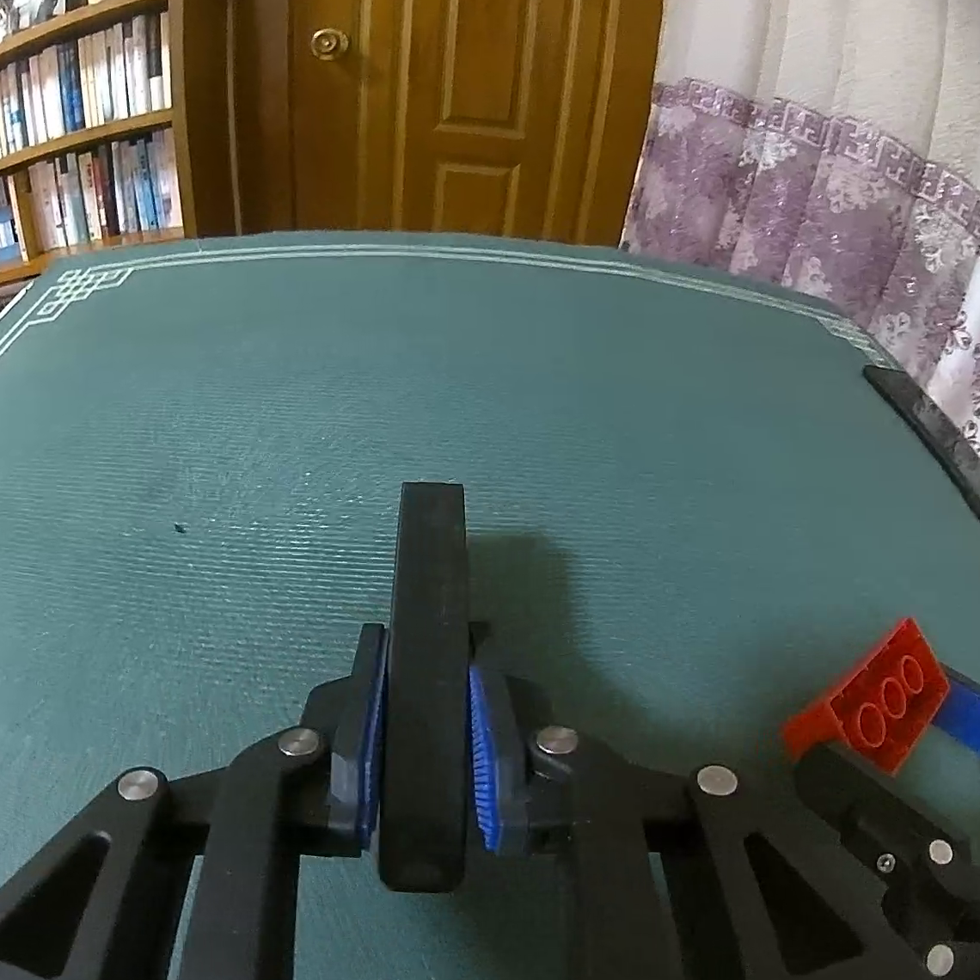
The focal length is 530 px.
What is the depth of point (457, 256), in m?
0.342
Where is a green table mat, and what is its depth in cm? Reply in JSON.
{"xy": [169, 532], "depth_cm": 17.2}
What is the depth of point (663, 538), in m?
0.183
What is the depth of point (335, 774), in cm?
7.4
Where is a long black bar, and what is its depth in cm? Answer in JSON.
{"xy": [428, 550], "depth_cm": 12.3}
